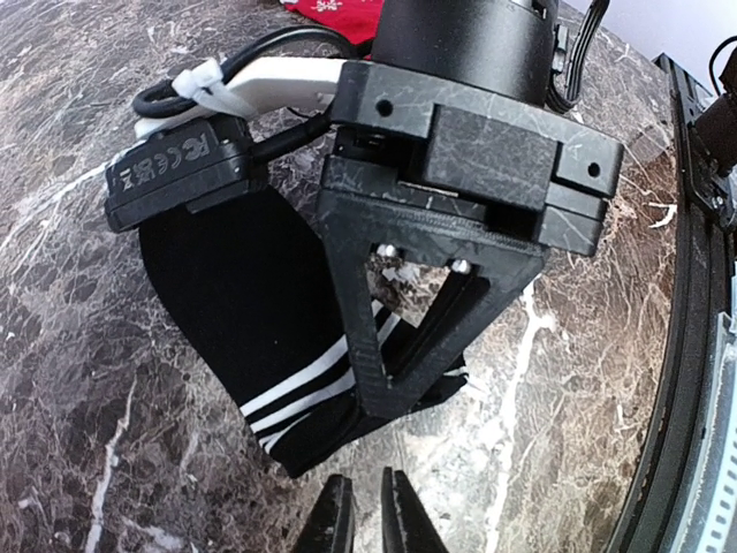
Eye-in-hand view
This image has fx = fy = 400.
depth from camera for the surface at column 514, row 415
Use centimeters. 16.7 centimeters
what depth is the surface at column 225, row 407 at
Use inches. 5.9 inches
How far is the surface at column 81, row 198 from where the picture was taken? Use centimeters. 17.5 centimeters
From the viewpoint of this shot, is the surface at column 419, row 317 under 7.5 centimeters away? no
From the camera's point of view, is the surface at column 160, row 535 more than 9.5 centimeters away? yes
